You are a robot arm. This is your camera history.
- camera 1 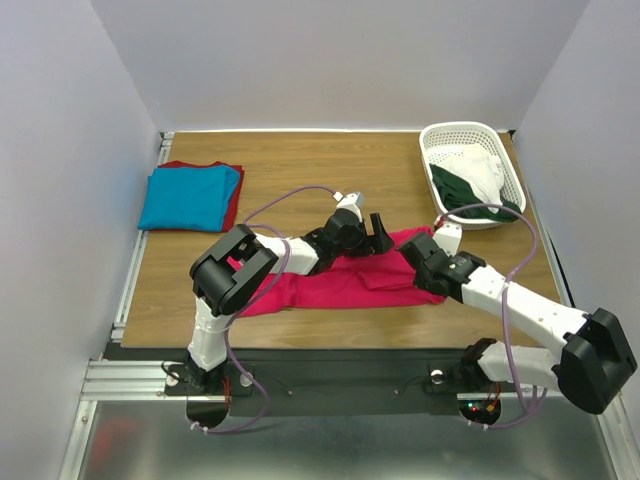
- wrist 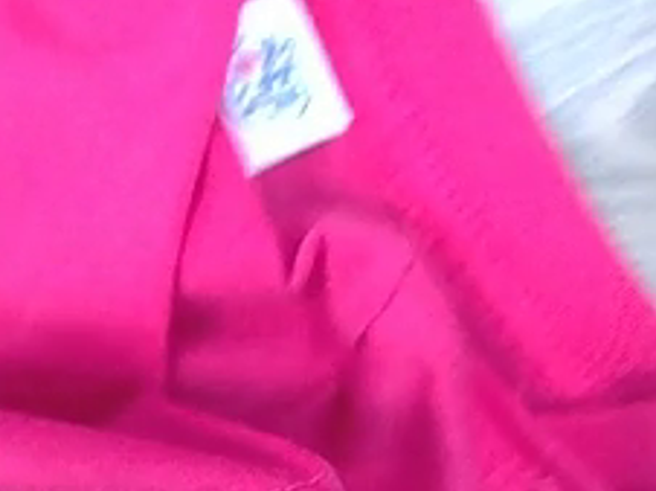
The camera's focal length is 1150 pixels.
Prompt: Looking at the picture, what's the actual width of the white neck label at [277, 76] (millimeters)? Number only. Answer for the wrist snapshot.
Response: 18

